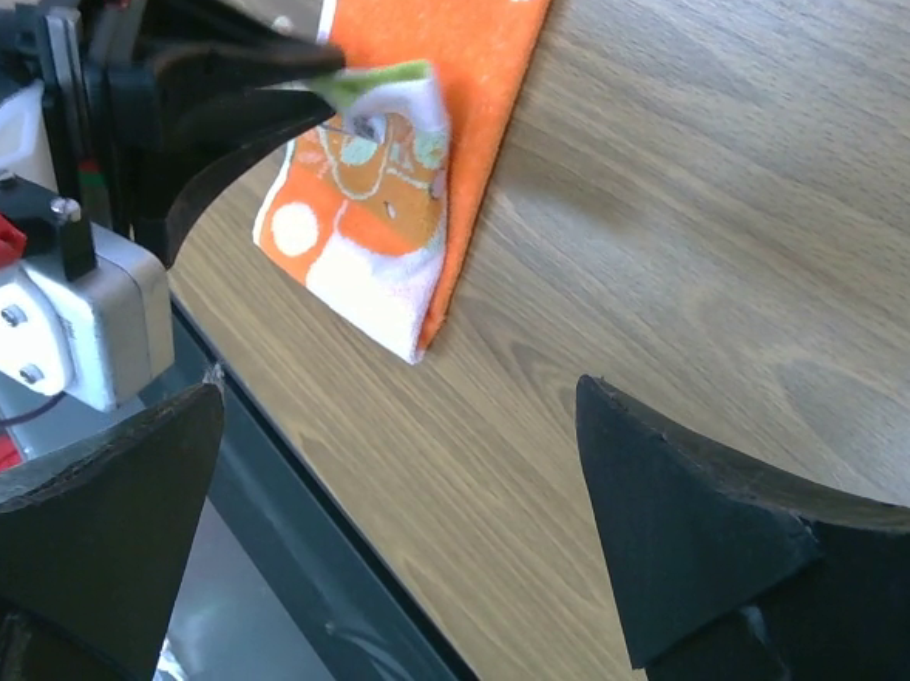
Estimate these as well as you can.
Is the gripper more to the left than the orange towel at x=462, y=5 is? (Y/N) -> Y
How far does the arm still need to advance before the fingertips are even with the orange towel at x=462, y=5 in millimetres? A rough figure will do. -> 174 mm
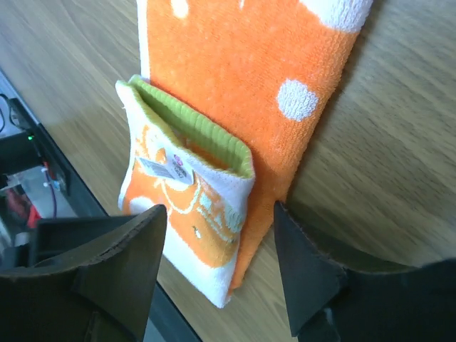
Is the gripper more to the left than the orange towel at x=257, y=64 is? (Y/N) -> Y
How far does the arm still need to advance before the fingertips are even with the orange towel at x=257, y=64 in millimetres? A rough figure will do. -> 31 mm
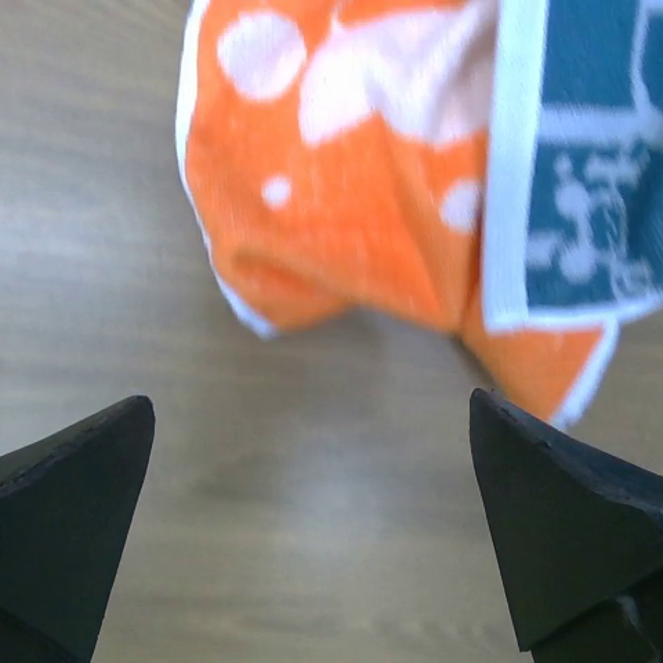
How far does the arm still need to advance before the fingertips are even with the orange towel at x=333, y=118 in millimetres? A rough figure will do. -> 81 mm
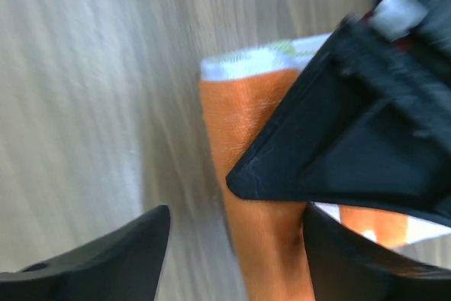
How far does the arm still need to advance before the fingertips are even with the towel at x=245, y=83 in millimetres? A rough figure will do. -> 19 mm
